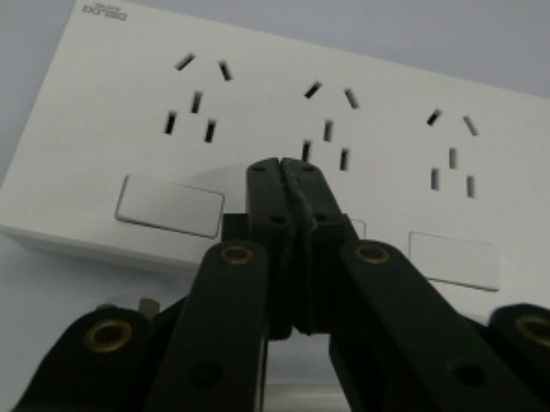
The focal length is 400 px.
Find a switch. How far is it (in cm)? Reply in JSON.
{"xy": [166, 205], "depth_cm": 11.8}
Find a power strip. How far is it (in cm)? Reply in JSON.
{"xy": [485, 175], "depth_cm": 13.6}
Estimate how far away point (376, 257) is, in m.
0.074
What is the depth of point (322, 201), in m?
0.085
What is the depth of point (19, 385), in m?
0.120
